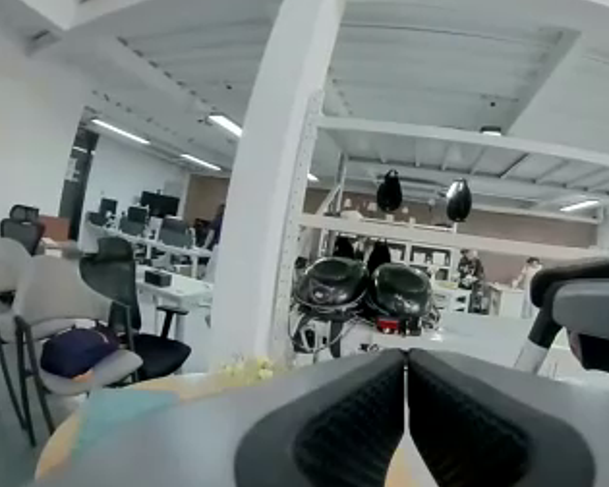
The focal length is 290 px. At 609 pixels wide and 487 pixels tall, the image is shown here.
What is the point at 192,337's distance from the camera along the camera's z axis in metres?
3.499

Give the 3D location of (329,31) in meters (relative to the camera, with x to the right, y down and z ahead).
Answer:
(0.066, -1.041, 1.236)

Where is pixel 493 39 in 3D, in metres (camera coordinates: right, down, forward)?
(1.228, -1.422, 1.413)

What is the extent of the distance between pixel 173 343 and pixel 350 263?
5.202 feet

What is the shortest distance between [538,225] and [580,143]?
163.0 cm

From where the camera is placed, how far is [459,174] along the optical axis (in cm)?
152.7

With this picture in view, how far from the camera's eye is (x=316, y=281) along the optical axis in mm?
1254

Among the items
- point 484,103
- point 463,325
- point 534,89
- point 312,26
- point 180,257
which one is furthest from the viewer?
point 180,257

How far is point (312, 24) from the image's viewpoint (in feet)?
3.640

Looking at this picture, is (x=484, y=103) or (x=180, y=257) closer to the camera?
(x=484, y=103)

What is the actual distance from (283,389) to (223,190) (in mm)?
5368

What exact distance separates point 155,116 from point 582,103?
6.022 m

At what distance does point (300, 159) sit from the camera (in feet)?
4.023

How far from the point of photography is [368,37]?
6.102 ft

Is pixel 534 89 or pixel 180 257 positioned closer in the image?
pixel 534 89

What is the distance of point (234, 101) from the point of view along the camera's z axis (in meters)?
3.736

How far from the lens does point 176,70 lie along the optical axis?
3104mm

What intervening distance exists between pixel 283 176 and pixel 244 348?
0.704 meters

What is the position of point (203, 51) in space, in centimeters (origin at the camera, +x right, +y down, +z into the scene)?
(-109.9, -182.6, 259.4)

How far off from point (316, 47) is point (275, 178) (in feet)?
2.103

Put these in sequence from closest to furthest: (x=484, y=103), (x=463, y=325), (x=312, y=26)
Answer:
(x=312, y=26), (x=463, y=325), (x=484, y=103)

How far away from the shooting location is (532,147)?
34.18 inches
